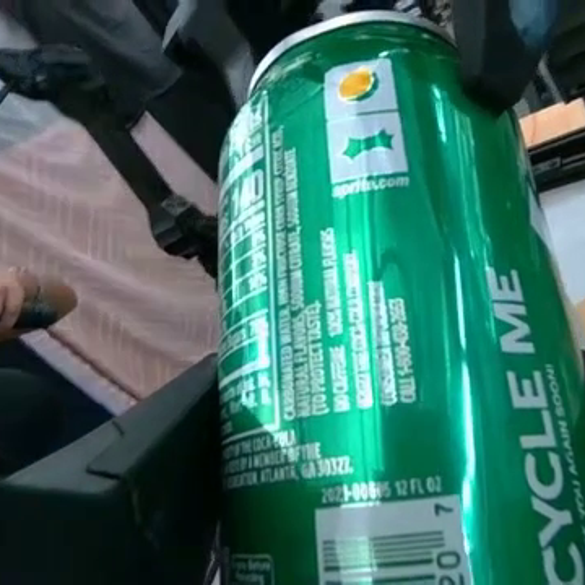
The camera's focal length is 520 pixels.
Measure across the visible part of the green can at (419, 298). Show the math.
Physical size ≈ 5.8 cm
Edge pixels: (221, 302), (562, 296)
Apparent size = √((562 - 221)² + (302 - 296)²) = 341 px
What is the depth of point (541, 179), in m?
0.57
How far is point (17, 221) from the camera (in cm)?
137.2
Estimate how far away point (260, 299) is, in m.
0.08
